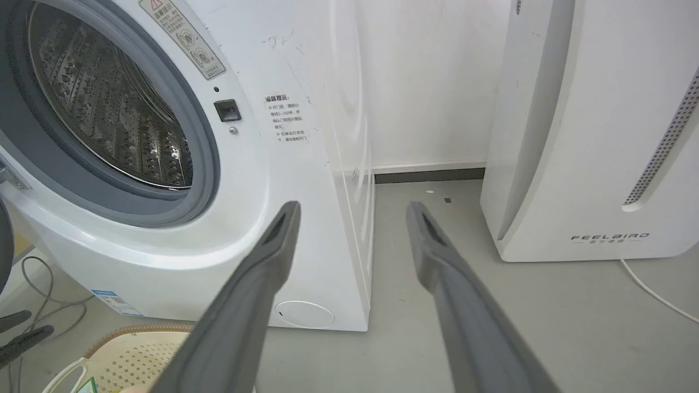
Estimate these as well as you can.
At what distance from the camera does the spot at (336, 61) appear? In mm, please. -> That's 347 millimeters.
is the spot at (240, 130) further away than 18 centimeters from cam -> Yes.
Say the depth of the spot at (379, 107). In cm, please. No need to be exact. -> Maybe 77 centimeters.
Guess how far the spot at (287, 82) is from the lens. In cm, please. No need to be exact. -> Around 23 centimeters.
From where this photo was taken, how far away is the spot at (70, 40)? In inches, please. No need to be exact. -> The spot at (70, 40) sits about 20 inches away.
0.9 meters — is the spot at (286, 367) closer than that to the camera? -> Yes.
